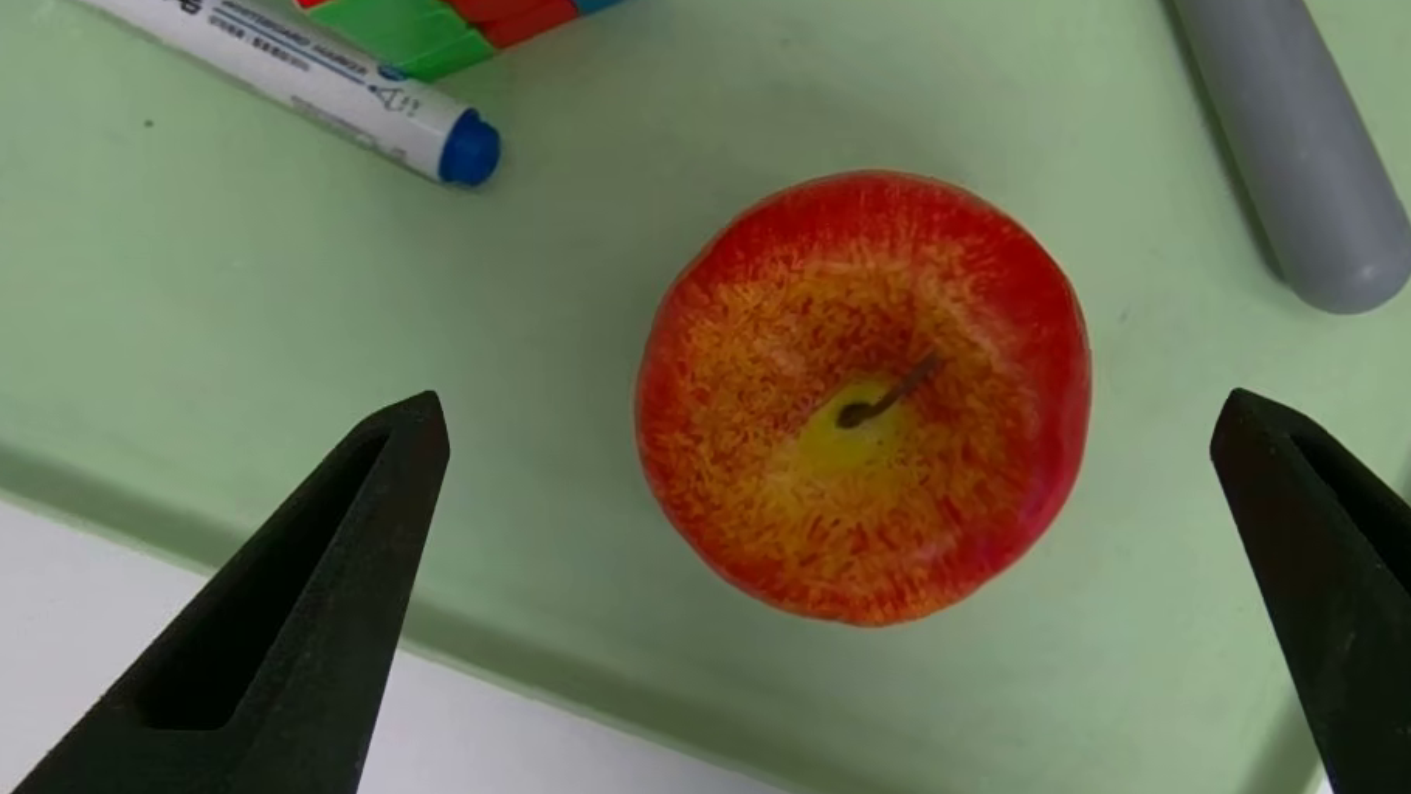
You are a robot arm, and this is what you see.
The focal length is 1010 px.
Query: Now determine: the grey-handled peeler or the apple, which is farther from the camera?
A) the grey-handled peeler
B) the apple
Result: A) the grey-handled peeler
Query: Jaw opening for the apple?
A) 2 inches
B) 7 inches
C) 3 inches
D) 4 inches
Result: C) 3 inches
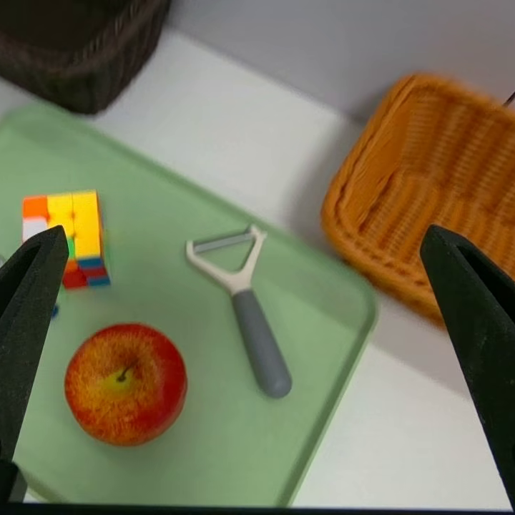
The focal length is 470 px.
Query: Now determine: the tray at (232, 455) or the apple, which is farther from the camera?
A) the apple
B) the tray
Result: B) the tray
